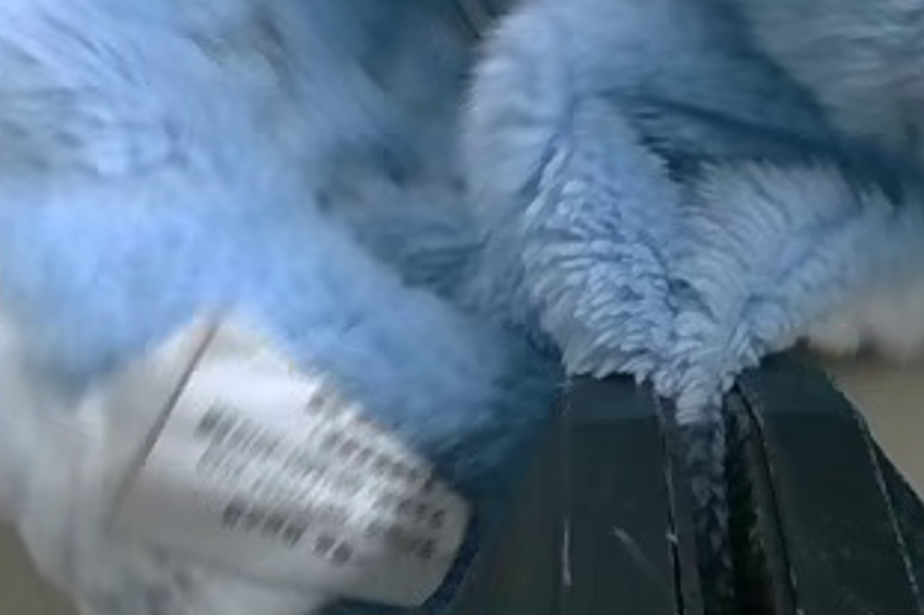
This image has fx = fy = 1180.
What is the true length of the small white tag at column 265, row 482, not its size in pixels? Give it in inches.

1.0

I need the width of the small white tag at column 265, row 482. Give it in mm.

15

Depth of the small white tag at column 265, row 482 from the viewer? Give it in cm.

9.0

